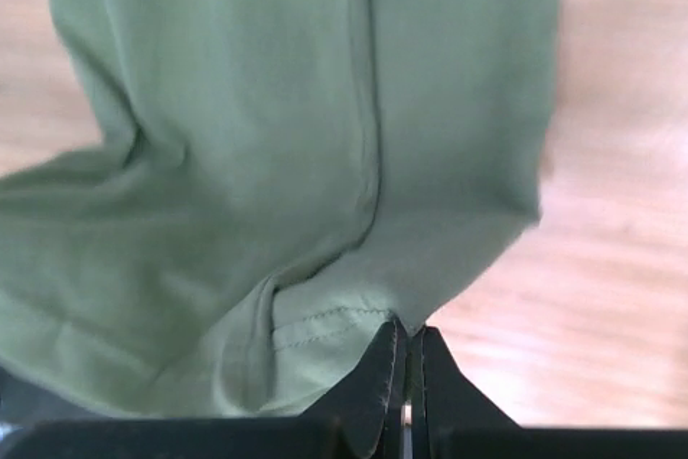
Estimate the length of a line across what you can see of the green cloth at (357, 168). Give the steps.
Physical size ≈ 21.5 cm
Opposite edges: (32, 168), (537, 168)
Size in the image = 537 − 32 = 505 px
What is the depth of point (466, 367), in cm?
27.5
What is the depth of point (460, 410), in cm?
8.6
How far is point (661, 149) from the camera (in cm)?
20.1
